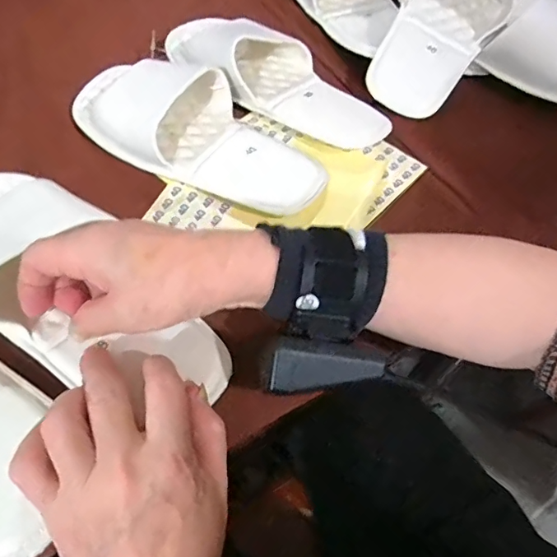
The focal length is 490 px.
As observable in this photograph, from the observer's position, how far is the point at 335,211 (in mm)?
383

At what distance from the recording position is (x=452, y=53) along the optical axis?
19.21 inches

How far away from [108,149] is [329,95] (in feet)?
0.688

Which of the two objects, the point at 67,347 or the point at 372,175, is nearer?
the point at 67,347

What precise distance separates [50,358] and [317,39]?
1.432 ft

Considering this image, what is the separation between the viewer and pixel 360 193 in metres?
0.396

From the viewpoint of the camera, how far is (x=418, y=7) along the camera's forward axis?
49.8 centimetres

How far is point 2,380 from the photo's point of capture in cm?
28.2

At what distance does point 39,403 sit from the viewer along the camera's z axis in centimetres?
27.7

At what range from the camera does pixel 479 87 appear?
1.663 feet

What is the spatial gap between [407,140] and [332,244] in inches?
8.94

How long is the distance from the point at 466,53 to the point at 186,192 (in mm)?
325

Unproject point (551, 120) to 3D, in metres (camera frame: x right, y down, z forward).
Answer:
(0.270, -0.156, 0.477)

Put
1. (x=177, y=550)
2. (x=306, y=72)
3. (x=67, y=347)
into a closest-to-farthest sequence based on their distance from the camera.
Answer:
(x=177, y=550) → (x=67, y=347) → (x=306, y=72)

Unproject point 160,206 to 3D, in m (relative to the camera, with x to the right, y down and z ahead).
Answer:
(-0.092, -0.056, 0.378)

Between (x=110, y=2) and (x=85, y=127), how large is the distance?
222 millimetres

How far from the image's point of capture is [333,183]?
395 mm

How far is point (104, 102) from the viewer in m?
0.407

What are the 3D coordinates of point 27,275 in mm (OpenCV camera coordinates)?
(-142, -2, 277)

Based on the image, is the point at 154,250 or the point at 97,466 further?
the point at 154,250

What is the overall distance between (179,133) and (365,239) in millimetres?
221

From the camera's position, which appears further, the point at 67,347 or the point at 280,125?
the point at 280,125

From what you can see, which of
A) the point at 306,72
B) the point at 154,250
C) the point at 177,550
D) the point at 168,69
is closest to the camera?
the point at 177,550
